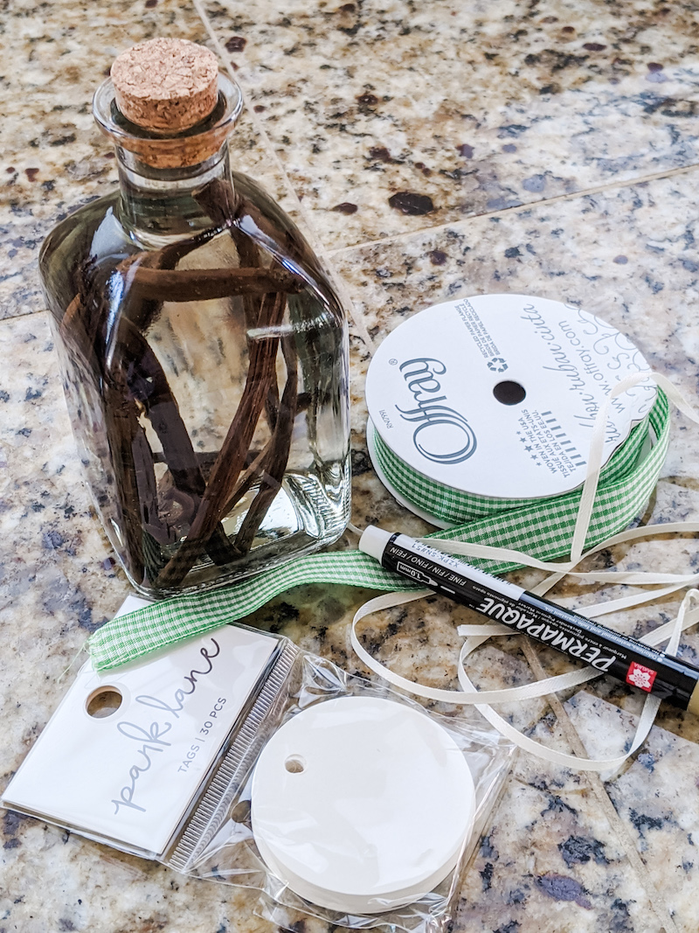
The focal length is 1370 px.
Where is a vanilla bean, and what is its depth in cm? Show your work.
Location: (232, 444)
Opposite edges: (176, 584), (282, 295)
Size in the image = √((282 - 176)² + (584 - 295)²) = 308 px
True size ≈ 9.2 cm
Depth = focal length · true size / size in the image = 1370 · 9.2 / 308 = 40.9 cm
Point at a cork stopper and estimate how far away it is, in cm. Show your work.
Location: (166, 84)
Opposite edges: (114, 85), (218, 83)
Size in the image = √((218 - 114)² + (85 - 83)²) = 104 px
True size ≈ 2.7 cm
Depth = focal length · true size / size in the image = 1370 · 2.7 / 104 = 35.6 cm
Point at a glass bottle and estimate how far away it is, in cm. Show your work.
Location: (199, 362)
Opposite edges: (110, 82), (240, 579)
Size in the image = √((240 - 110)² + (579 - 82)²) = 514 px
True size ≈ 15.1 cm
Depth = focal length · true size / size in the image = 1370 · 15.1 / 514 = 40.2 cm
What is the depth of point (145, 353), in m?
0.389
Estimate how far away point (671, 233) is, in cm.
58.2
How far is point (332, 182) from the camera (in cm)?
60.6
